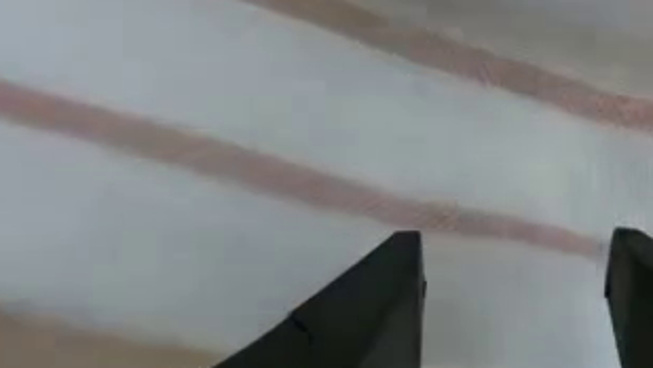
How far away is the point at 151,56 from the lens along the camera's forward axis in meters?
0.135

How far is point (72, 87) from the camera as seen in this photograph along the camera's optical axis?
0.133 m

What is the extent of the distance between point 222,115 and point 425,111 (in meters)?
0.041

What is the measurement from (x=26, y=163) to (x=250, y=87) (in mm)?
42

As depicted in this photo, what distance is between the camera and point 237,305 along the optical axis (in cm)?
13.5

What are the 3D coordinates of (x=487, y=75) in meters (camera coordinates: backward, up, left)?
(-0.144, 0.024, -0.035)

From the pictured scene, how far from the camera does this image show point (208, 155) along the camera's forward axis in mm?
136

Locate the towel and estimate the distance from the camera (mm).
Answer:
(280, 32), 138 mm

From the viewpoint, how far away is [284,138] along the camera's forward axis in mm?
138

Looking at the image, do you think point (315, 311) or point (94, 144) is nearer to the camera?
point (315, 311)

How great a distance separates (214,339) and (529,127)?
0.077 m

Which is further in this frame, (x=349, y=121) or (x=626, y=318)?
(x=349, y=121)

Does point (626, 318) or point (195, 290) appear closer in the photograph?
point (626, 318)

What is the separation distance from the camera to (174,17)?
0.135 m

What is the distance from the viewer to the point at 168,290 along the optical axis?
13.4 centimetres

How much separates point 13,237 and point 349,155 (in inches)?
2.43

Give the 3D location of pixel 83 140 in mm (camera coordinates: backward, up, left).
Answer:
(-133, 8, 44)

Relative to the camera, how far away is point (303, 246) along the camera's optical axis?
0.138 metres
